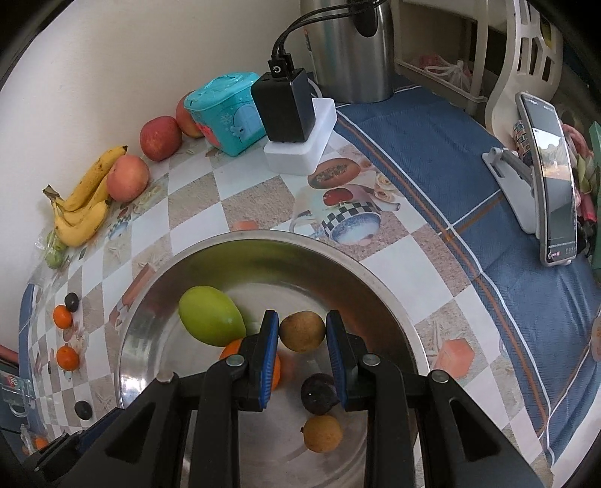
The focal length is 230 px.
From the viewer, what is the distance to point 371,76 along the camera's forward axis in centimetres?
23.5

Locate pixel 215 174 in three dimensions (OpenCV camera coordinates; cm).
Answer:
(-9.9, -9.9, 24.8)

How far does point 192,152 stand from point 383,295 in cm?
31.5

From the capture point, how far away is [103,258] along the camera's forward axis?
0.238 meters

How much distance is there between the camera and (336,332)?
0.322 feet

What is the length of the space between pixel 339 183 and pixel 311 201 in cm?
3.2

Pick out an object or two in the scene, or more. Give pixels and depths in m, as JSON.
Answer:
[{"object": "brown round fruit", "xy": [301, 331], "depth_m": 0.115}, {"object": "bowl", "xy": [376, 280], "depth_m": 0.129}]

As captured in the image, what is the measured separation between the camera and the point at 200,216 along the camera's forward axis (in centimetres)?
22.2

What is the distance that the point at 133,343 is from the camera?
15.1cm

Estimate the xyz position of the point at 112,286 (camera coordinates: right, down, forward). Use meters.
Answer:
(-0.230, 0.036, 0.213)

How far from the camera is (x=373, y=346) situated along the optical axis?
133mm

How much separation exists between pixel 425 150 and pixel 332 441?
0.276m

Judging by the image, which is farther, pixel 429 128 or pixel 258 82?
pixel 429 128

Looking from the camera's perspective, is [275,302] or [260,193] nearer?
[275,302]

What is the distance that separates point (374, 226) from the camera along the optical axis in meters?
0.179

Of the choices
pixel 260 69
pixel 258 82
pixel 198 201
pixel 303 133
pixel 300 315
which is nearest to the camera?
pixel 300 315

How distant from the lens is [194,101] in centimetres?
18.9

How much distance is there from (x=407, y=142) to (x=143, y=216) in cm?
33.7
